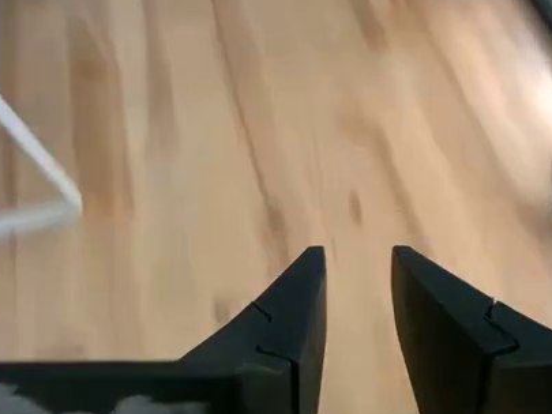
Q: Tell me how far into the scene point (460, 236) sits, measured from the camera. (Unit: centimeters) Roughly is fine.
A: 35 cm.
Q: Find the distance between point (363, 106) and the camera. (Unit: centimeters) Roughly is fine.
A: 41 cm.
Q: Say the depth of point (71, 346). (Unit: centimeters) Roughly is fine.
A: 32 cm.
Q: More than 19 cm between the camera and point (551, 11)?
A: Yes.
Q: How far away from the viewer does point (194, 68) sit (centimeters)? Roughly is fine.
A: 42 cm.
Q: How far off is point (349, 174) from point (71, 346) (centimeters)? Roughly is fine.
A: 24 cm.
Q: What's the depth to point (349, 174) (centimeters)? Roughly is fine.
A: 38 cm.
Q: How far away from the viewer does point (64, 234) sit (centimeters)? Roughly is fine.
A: 35 cm.
